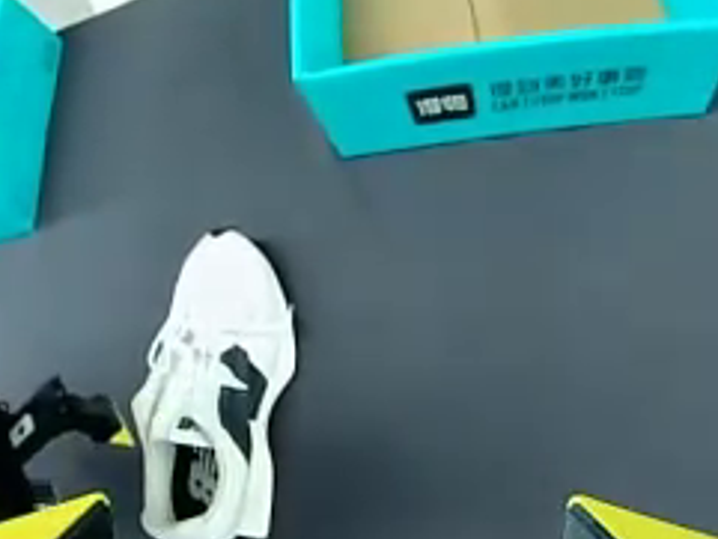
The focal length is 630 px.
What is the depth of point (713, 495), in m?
0.434
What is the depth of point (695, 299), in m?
0.481
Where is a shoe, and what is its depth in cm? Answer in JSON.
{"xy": [213, 385], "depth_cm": 49.7}
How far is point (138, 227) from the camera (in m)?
0.660
